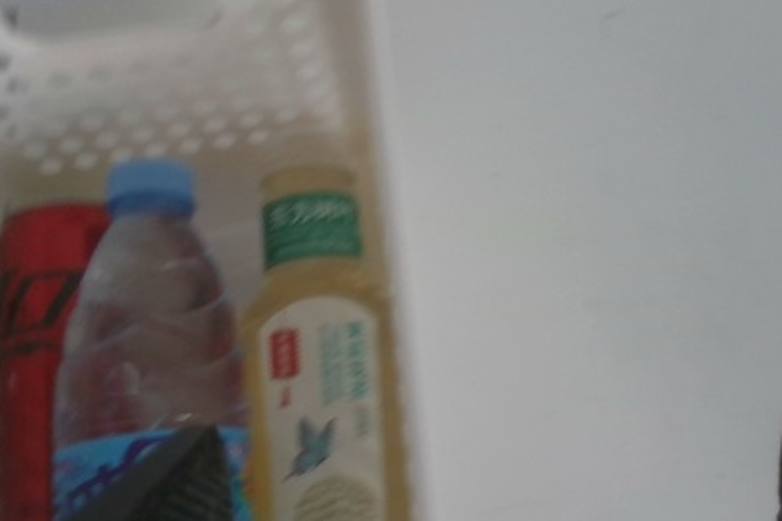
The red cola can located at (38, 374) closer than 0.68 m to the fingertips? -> Yes
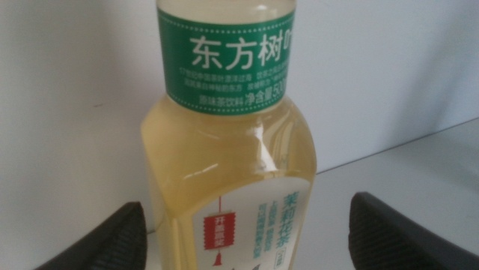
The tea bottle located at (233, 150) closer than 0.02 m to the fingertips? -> No
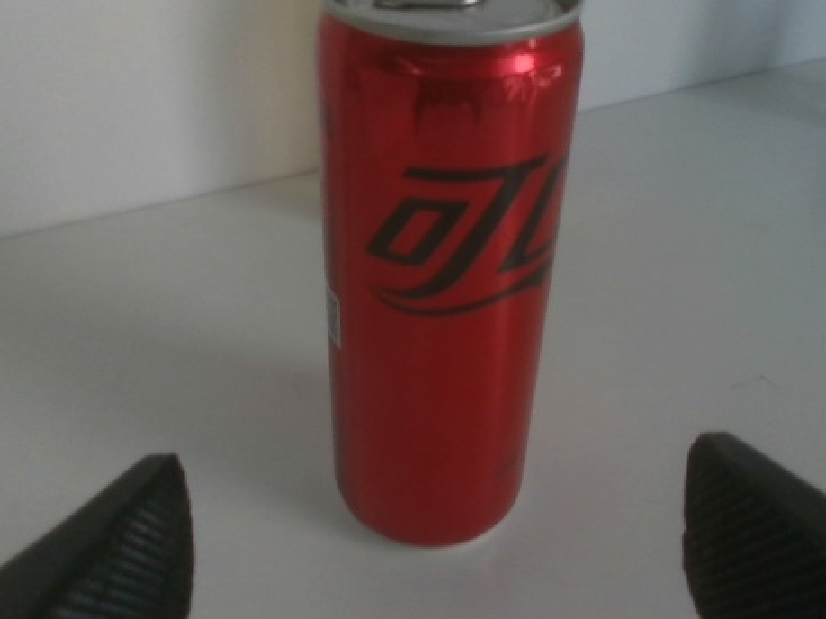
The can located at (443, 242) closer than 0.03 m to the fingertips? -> No
